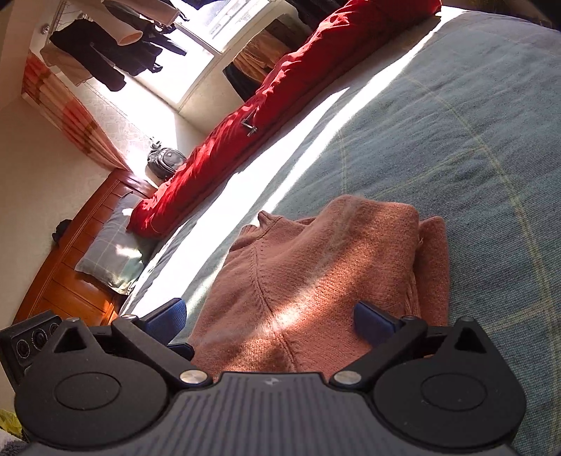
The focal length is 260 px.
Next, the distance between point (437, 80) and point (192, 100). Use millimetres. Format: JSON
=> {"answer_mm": 2657}
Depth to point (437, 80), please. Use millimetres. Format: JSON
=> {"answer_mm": 258}
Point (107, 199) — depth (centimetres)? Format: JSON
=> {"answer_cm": 151.1}
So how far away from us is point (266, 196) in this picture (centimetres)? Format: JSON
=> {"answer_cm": 46.7}
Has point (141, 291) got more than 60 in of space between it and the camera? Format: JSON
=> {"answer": false}
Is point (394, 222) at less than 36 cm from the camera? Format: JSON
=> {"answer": true}
